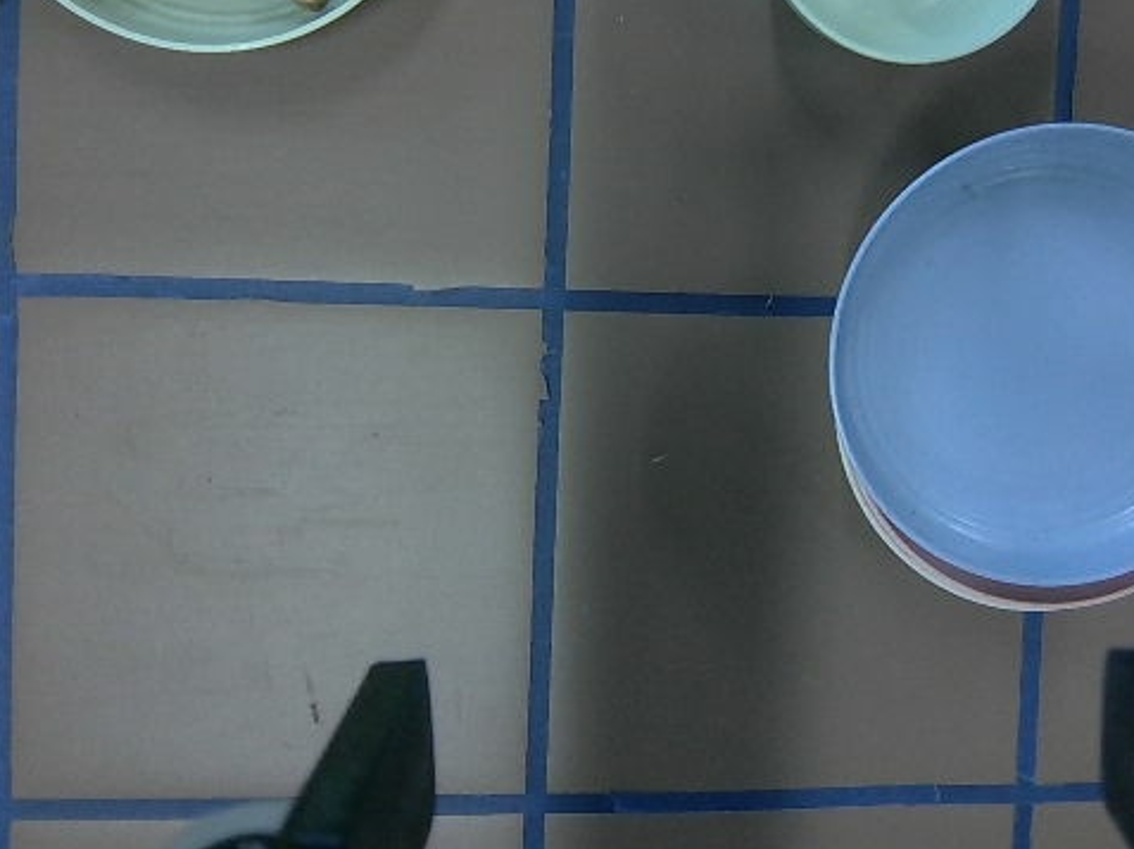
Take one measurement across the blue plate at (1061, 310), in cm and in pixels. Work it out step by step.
Real span: about 21.4 cm
Edges: (980, 576), (1132, 133)
Span in pixels = sqrt((1132 - 980)^2 + (576 - 133)^2) = 468 px
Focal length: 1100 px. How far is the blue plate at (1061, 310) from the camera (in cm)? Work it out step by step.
Depth = focal length * real span / span in pixels = 1100 * 21.4 / 468 = 50.3 cm
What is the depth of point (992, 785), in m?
0.551
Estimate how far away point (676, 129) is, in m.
0.521
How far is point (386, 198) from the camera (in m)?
0.509
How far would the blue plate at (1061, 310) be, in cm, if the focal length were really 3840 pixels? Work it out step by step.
Depth = focal length * real span / span in pixels = 3840 * 21.4 / 468 = 175.6 cm
